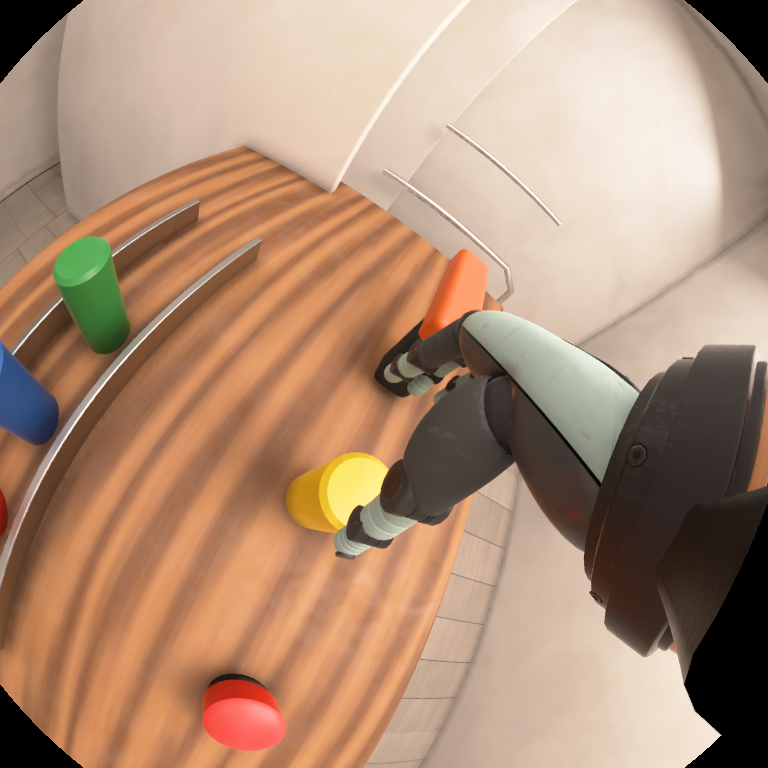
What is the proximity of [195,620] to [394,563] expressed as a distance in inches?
8.25

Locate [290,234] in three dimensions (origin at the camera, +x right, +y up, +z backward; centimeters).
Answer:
(-14.1, 22.5, -38.8)

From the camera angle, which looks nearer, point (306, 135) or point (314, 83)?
point (314, 83)

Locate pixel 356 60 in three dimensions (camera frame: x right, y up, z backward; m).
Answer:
(-0.045, 0.524, -0.265)

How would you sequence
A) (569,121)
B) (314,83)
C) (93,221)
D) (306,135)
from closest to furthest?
(93,221) → (314,83) → (306,135) → (569,121)

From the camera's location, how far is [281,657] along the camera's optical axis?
0.576ft

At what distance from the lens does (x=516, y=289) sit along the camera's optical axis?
165.8 cm

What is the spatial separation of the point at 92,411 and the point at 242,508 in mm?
165

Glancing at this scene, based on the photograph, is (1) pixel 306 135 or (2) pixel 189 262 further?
(1) pixel 306 135

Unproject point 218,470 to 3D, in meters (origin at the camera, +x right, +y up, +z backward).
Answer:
(-0.150, -0.078, -0.229)

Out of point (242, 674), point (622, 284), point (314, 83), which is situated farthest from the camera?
point (622, 284)

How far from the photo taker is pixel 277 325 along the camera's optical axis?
1.048ft

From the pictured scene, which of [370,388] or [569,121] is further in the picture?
[569,121]

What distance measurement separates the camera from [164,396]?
0.225 m

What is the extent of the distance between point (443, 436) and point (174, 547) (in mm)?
253

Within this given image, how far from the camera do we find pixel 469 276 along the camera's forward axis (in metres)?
0.314

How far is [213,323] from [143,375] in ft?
0.315

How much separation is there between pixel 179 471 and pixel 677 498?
29.5cm

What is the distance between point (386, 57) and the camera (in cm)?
25.3

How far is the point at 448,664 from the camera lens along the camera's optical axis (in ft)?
2.943

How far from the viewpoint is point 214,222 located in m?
0.327

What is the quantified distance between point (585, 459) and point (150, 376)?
32.0 centimetres

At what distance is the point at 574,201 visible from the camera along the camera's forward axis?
1.107 meters
